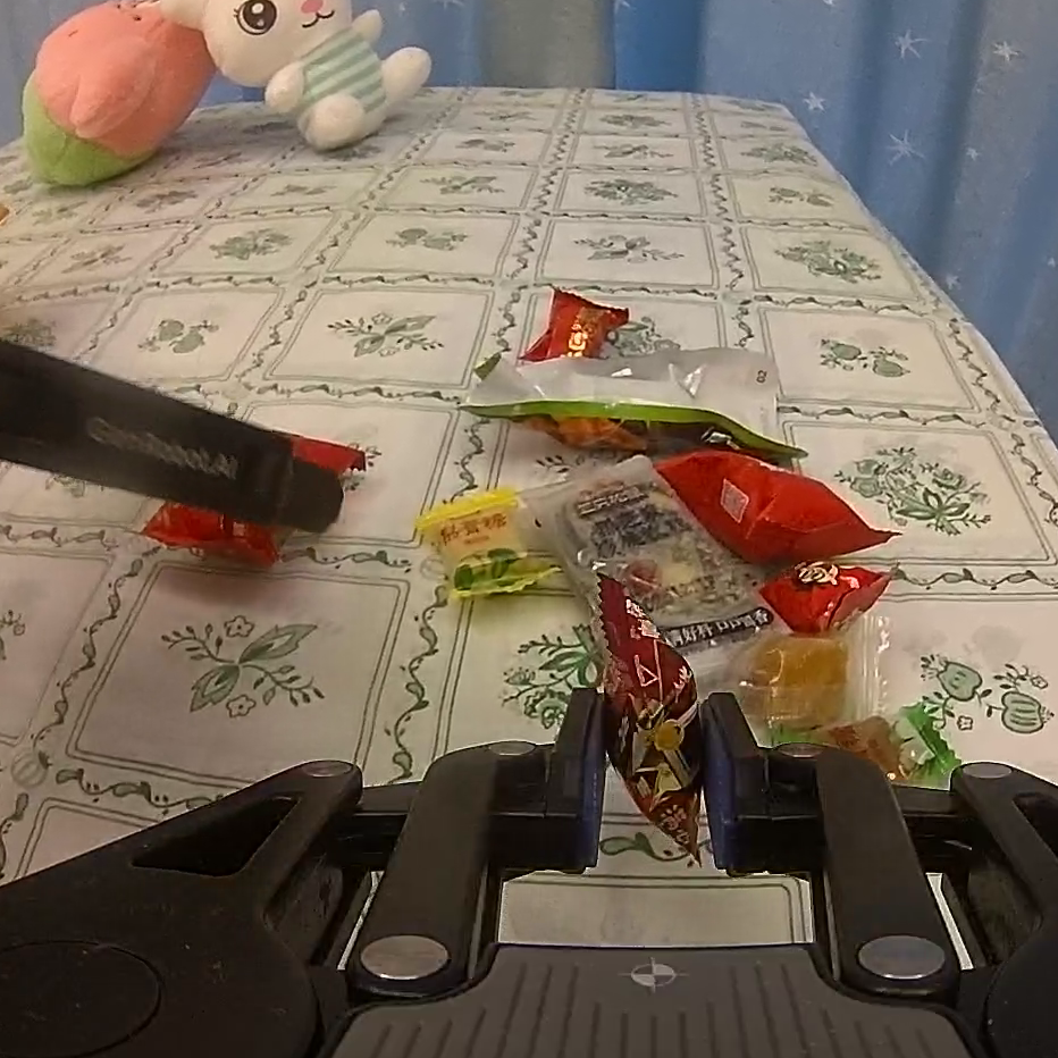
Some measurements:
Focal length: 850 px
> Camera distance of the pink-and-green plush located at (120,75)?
423 mm.
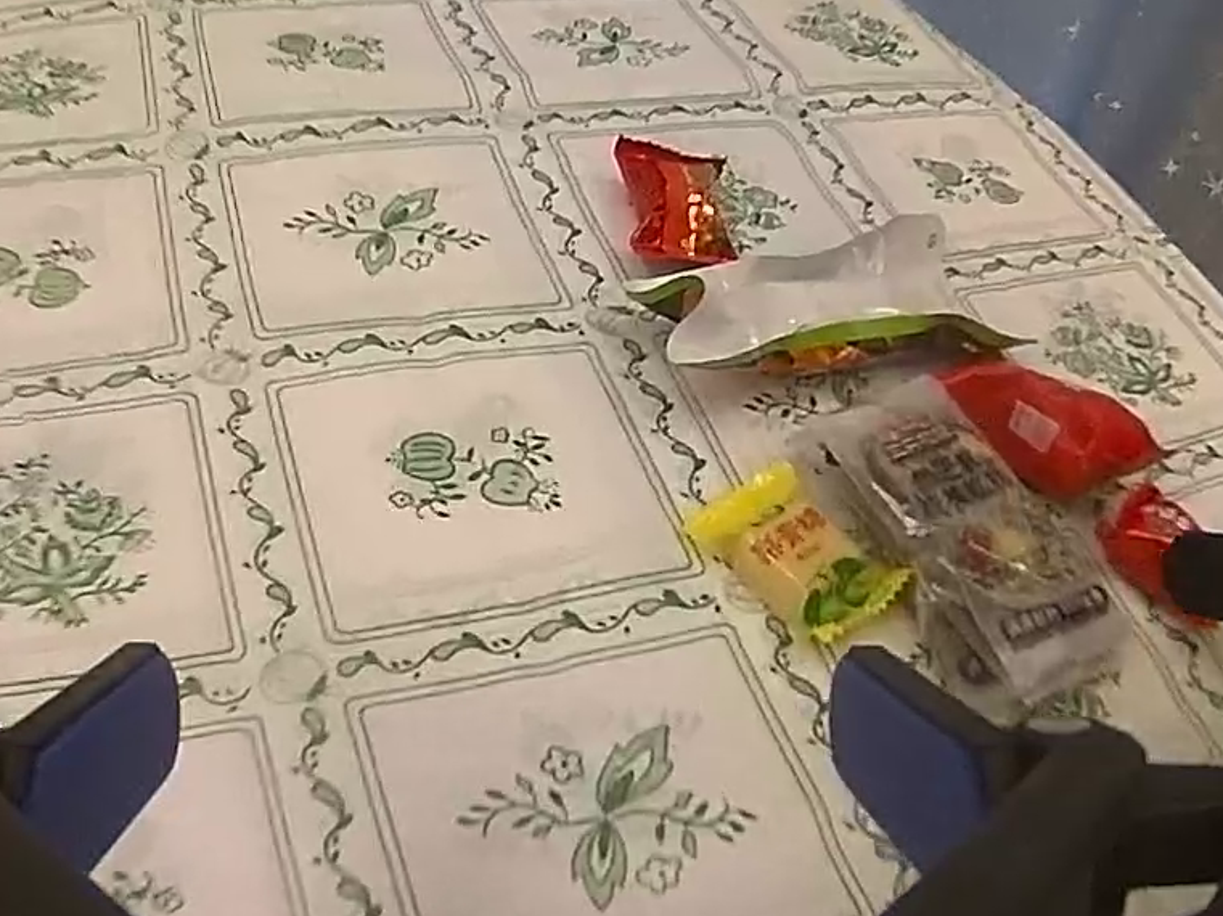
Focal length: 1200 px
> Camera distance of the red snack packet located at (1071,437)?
270 mm.
